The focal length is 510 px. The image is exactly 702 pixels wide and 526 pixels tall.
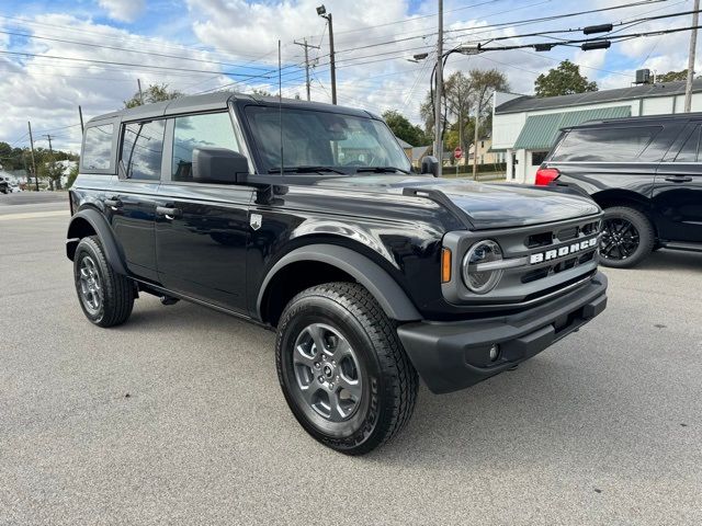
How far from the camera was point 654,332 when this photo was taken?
4.37 metres

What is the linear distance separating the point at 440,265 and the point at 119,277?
3.22 m

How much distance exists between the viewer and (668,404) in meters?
3.10

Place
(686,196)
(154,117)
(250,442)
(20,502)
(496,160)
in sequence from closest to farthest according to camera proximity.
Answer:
1. (20,502)
2. (250,442)
3. (154,117)
4. (686,196)
5. (496,160)

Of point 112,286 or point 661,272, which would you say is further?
point 661,272

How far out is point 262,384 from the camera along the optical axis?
3473 millimetres

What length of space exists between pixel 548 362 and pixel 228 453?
2.38 meters

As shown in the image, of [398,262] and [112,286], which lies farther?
[112,286]

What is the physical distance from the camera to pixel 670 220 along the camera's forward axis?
20.7 feet

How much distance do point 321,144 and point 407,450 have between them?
6.85ft

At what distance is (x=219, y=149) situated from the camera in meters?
2.90

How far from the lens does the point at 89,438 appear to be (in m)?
2.79

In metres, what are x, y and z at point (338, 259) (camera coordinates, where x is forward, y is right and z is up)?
(2.53, -0.06, 0.02)

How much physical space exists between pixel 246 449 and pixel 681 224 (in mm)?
5946

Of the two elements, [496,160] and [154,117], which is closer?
[154,117]

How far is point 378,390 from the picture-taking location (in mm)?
2379

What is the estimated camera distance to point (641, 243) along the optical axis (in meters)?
6.56

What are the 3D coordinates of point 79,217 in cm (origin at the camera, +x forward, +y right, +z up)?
(469, -248, 42)

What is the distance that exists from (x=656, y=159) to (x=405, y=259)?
18.4ft

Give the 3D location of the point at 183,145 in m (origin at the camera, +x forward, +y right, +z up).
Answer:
(3.72, -1.21, 0.85)

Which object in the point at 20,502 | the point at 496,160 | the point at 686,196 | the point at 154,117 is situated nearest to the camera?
the point at 20,502

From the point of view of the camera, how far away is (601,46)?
1545 cm

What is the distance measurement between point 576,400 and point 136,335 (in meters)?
3.52
